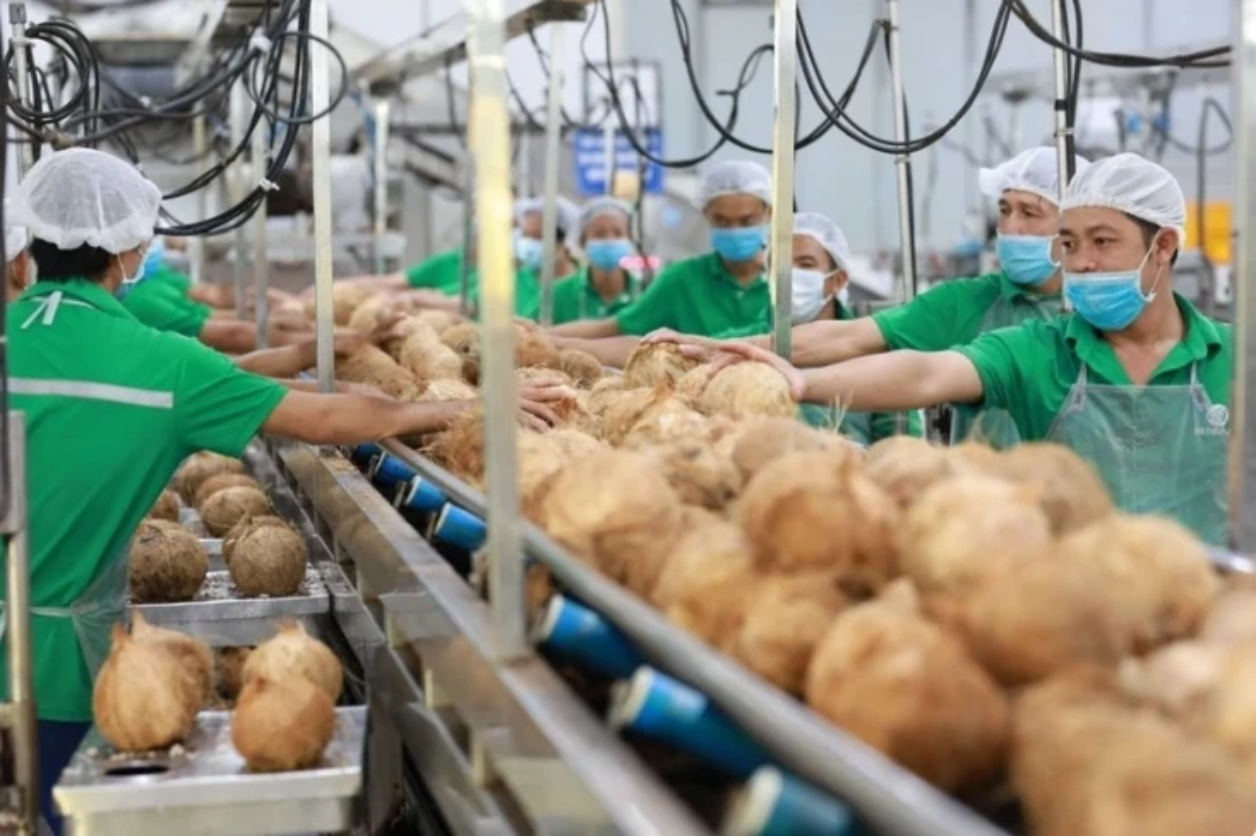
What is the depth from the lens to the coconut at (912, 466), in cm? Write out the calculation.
Opposite edges: (883, 488), (947, 447)
Real size parallel to the image plane ≈ 9.5 cm
Size in pixels = √((947 − 883)² + (488 − 447)²) = 76 px
Focal length ≈ 1530 px
Distance = focal length × real size ÷ size in pixels = 1530 × 9.5 ÷ 76 = 191.2 cm
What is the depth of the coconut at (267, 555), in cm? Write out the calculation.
Opposite edges: (226, 562), (308, 561)
Real size parallel to the image plane ≈ 17.0 cm
Size in pixels = √((308 − 226)² + (562 − 561)²) = 82 px
Distance = focal length × real size ÷ size in pixels = 1530 × 17.0 ÷ 82 = 317.2 cm
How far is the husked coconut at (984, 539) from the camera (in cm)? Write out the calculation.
Opposite edges: (899, 535), (1051, 535)
Real size parallel to the image plane ≈ 16.0 cm
Size in pixels = 1051 − 899 = 152 px
Distance = focal length × real size ÷ size in pixels = 1530 × 16.0 ÷ 152 = 161.1 cm
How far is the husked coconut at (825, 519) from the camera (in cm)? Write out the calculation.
Opposite edges: (733, 517), (899, 517)
Real size parallel to the image plane ≈ 18.2 cm
Size in pixels = 899 − 733 = 166 px
Distance = focal length × real size ÷ size in pixels = 1530 × 18.2 ÷ 166 = 167.7 cm
